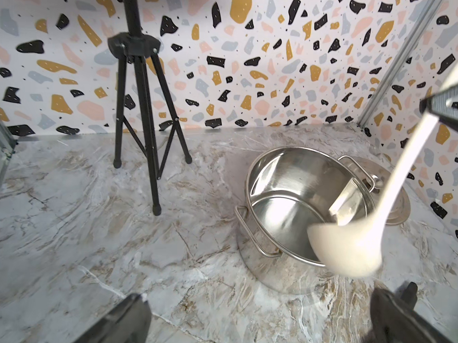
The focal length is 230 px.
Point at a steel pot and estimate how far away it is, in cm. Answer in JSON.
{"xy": [303, 190], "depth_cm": 60.9}
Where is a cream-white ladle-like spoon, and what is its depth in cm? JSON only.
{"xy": [346, 246], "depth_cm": 24.6}
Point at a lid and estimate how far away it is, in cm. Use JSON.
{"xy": [401, 210], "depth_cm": 70.1}
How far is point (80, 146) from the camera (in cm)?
58.8
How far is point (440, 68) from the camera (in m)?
0.740
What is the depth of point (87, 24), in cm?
47.9
